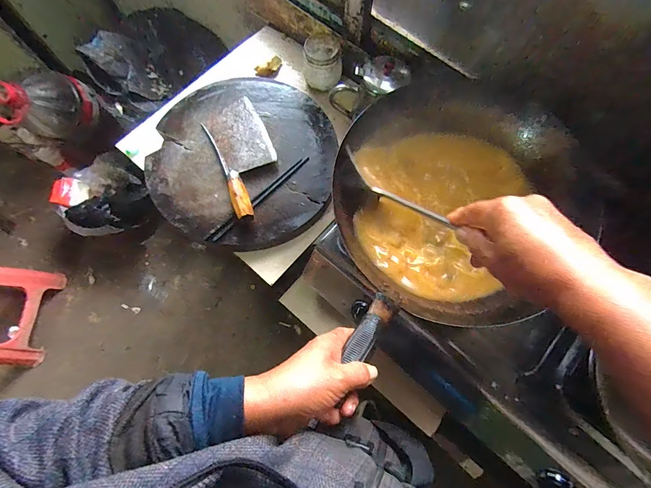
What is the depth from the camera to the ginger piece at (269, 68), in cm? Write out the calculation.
Edge pixels: (255, 75), (281, 60)
True span parallel to the image plane ≈ 6.7 cm
Apparent span = √((281 - 255)² + (75 - 60)²) = 30 px
Focal length ≈ 340 px
Depth = focal length · true span / apparent span = 340 · 6.7 / 30 = 75.9 cm
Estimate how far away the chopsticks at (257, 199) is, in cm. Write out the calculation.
Edge pixels: (207, 241), (309, 159)
True span parallel to the image plane ≈ 24.0 cm
Apparent span = √((309 - 207)² + (241 - 159)²) = 131 px
Depth = focal length · true span / apparent span = 340 · 24.0 / 131 = 62.3 cm
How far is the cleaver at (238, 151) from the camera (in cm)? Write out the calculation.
Edge pixels: (213, 113), (253, 215)
True span parallel to the image plane ≈ 20.5 cm
Apparent span = √((253 - 213)² + (215 - 113)²) = 110 px
Depth = focal length · true span / apparent span = 340 · 20.5 / 110 = 63.4 cm
